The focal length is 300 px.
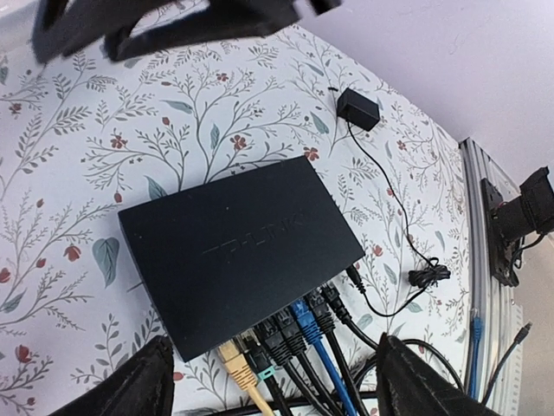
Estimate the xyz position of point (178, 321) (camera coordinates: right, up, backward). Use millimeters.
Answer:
(-54, -66, -152)

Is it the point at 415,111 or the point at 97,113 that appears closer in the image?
the point at 97,113

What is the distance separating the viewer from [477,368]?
0.253m

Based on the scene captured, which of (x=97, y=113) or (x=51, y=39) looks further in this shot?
(x=97, y=113)

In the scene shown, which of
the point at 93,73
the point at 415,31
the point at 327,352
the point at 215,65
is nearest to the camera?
the point at 327,352

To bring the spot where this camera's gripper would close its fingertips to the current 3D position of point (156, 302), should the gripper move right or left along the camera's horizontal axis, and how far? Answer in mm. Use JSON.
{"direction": "left", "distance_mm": 67}

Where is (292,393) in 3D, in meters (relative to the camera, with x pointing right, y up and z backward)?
(0.013, -0.134, -0.178)

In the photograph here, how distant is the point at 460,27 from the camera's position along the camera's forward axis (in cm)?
37.3

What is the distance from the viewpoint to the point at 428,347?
237 millimetres

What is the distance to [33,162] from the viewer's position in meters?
0.175

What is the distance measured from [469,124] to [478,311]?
0.394 m

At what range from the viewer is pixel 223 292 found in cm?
17.1

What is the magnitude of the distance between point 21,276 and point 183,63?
0.832 ft

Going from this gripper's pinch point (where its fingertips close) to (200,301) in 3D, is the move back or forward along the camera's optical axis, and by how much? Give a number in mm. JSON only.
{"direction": "forward", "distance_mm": 69}

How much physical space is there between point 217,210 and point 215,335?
0.267ft

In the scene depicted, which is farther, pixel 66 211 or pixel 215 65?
pixel 215 65

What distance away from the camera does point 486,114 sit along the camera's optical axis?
47.2 centimetres

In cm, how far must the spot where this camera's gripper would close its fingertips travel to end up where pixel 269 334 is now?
8.9

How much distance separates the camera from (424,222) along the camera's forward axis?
1.049 feet

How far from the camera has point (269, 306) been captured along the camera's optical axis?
17.8 cm

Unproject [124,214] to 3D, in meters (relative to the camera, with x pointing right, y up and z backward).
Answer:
(-0.093, -0.007, -0.166)

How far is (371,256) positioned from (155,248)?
191 millimetres

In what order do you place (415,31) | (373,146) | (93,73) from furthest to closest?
(415,31)
(373,146)
(93,73)

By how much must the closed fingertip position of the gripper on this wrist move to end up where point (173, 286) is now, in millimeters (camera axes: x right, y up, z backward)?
(-59, 4, -67)

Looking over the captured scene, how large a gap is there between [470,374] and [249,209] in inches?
12.17

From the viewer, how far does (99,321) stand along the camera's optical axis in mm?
153

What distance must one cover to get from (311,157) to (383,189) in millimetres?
92
